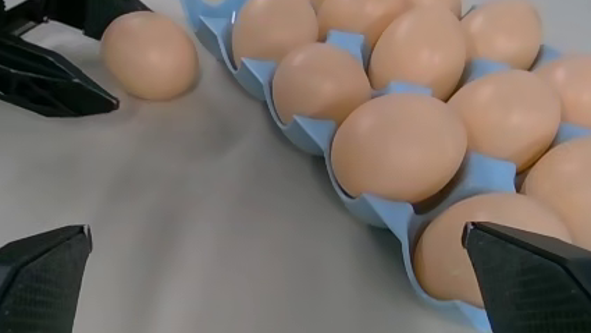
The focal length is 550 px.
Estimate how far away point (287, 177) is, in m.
0.250
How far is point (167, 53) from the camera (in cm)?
26.1
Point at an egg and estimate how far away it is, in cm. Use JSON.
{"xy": [401, 146], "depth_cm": 18.8}
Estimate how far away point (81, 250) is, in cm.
10.1
